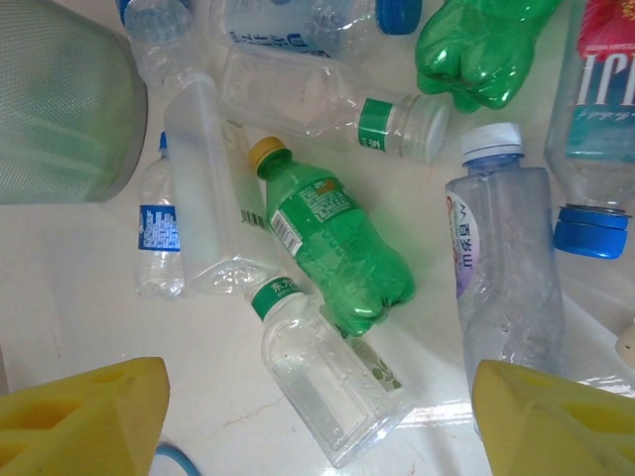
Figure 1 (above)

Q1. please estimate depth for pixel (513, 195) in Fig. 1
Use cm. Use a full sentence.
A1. Measured from the camera, pixel (513, 195) in Fig. 1 is 20.3 centimeters away.

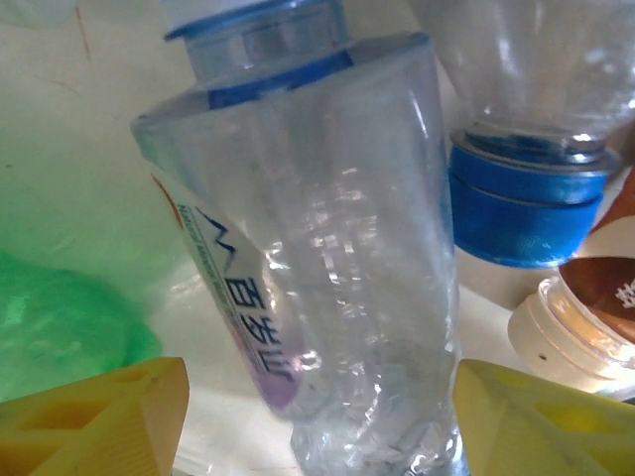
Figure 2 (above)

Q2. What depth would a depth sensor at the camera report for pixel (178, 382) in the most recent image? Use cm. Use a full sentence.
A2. Measured from the camera, pixel (178, 382) in the most recent image is 8.9 centimeters away.

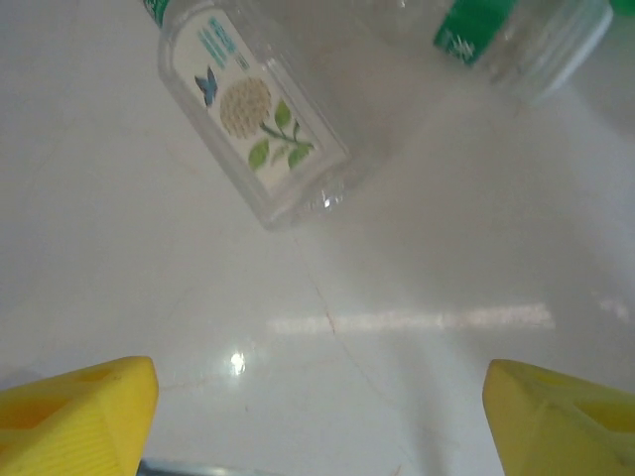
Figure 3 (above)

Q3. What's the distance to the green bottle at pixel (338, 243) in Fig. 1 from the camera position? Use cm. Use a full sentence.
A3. The z-distance from the camera to the green bottle at pixel (338, 243) in Fig. 1 is 24.9 centimeters.

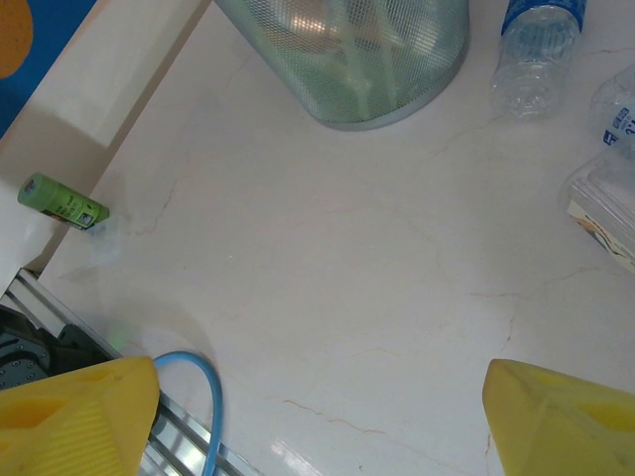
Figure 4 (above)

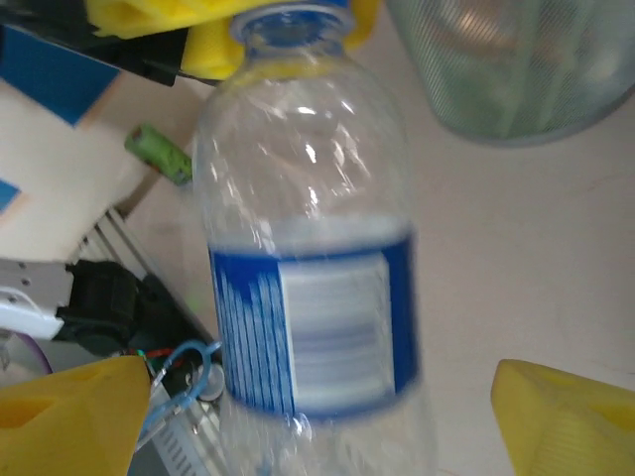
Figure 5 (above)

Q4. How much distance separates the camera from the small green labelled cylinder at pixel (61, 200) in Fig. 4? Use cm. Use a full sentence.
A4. The small green labelled cylinder at pixel (61, 200) in Fig. 4 is at a depth of 54.3 centimeters.

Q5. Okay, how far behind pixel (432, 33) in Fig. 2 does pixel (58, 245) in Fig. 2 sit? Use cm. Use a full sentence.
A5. The range offset of pixel (58, 245) in Fig. 2 beyond pixel (432, 33) in Fig. 2 is 2.7 centimeters.

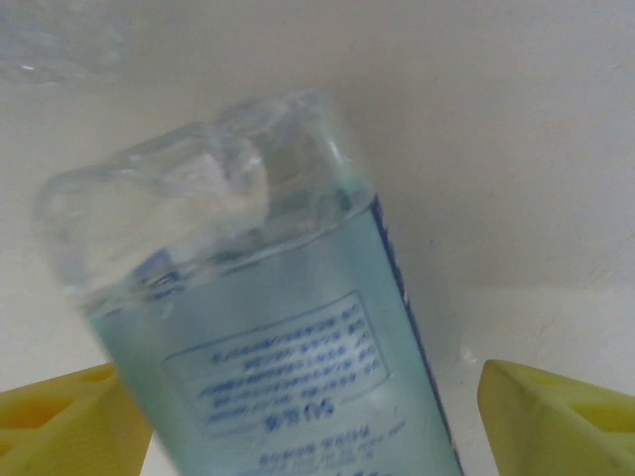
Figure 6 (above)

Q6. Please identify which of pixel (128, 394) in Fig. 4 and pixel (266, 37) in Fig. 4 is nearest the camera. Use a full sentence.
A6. Between pixel (128, 394) in Fig. 4 and pixel (266, 37) in Fig. 4, the one closer to the camera is pixel (128, 394) in Fig. 4.

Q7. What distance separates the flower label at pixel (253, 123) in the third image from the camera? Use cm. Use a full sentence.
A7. The flower label at pixel (253, 123) in the third image lies at roughly 15.6 centimeters from the camera.

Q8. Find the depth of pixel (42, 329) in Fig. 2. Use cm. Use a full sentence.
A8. Pixel (42, 329) in Fig. 2 sits 12.9 centimeters from the camera.

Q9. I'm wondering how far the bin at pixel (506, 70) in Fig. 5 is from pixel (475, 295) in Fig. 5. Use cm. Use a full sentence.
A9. The direct distance between pixel (475, 295) in Fig. 5 and the bin at pixel (506, 70) in Fig. 5 works out to 18.9 centimeters.

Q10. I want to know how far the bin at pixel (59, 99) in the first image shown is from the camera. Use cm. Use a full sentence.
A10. The estimated depth of the bin at pixel (59, 99) in the first image shown from the camera is 35.4 centimeters.

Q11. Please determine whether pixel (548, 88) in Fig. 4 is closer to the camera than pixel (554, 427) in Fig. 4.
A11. No

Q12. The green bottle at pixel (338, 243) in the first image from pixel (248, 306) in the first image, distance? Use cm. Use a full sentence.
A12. The green bottle at pixel (338, 243) in the first image and pixel (248, 306) in the first image are 15.2 centimeters apart.

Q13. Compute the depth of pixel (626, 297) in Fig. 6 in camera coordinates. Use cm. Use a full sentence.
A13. Looking through the camera, pixel (626, 297) in Fig. 6 is about 11.1 centimeters away.

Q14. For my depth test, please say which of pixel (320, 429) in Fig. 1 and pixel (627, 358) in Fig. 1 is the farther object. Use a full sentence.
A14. In terms of distance to the camera, between pixel (320, 429) in Fig. 1 and pixel (627, 358) in Fig. 1 the larger belongs to pixel (320, 429) in Fig. 1.

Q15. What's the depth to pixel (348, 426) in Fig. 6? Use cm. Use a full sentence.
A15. Pixel (348, 426) in Fig. 6 has a depth from the camera of 6.4 centimeters.

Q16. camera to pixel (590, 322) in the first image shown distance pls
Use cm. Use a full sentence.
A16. Pixel (590, 322) in the first image shown sits 22.5 centimeters from the camera.

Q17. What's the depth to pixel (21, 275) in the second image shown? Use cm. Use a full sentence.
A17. By my estimate, pixel (21, 275) in the second image shown is 12.1 centimeters from the camera.

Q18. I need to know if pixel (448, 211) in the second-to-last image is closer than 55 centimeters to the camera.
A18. Yes

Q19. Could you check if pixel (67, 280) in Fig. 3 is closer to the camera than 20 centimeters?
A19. No

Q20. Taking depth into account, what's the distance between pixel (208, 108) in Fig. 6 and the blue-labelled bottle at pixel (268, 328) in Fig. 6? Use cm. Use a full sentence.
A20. The direct distance between pixel (208, 108) in Fig. 6 and the blue-labelled bottle at pixel (268, 328) in Fig. 6 works out to 6.9 centimeters.

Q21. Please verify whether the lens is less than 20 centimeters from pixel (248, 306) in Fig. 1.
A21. No

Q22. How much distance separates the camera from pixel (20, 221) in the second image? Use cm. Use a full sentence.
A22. In camera coordinates, pixel (20, 221) in the second image has a depth of 11.3 centimeters.

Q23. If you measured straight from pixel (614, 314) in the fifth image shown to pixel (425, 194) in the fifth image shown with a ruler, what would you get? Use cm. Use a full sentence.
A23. Between pixel (614, 314) in the fifth image shown and pixel (425, 194) in the fifth image shown, the distance is 19.4 centimeters.

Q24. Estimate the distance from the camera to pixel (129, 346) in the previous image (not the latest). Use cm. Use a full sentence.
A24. The depth at pixel (129, 346) in the previous image (not the latest) is 42.8 centimeters.

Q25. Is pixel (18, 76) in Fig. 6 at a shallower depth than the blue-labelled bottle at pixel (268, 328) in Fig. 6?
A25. No

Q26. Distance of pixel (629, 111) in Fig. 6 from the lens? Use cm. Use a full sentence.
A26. The distance from the camera to pixel (629, 111) in Fig. 6 is 9.6 centimeters.

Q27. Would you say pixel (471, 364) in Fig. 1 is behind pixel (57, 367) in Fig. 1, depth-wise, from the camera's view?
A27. No

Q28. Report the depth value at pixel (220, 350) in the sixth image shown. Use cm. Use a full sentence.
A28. The depth of pixel (220, 350) in the sixth image shown is 6.0 centimeters.

